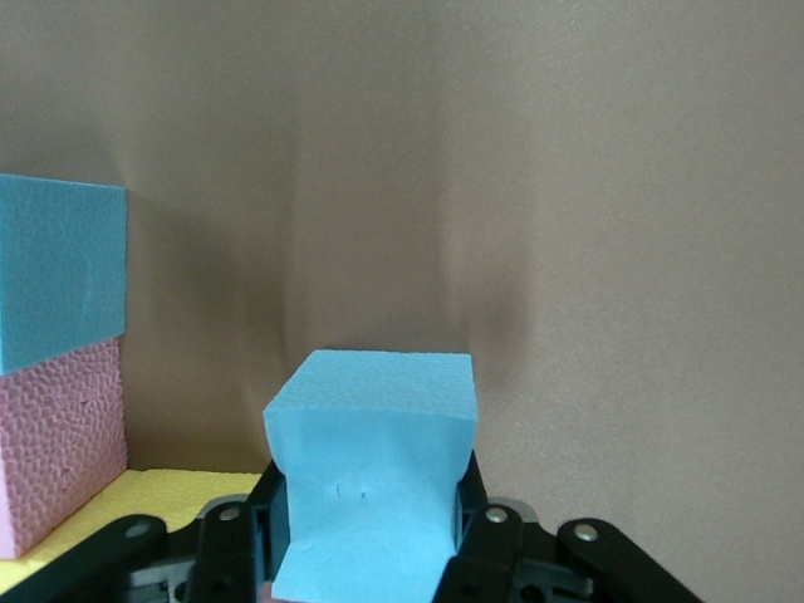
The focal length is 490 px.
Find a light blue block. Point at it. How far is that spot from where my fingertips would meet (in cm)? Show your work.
Where the fingertips would meet: at (375, 491), depth ≈ 16.4 cm
Light blue block: at (63, 229), depth ≈ 15.9 cm
Forward = object depth − fingertip depth = 15.9 − 16.4 = -0.5 cm
Right of the fingertips ≈ -10.3 cm
Down from the fingertips ≈ -8.8 cm
Total distance = √(forward² + right² + down²) = √((-0.5)² + (-10.3)² + (-8.8)²) = 13.6 cm
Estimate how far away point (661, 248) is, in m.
0.170
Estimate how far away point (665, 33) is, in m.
0.160
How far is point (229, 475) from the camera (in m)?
0.201
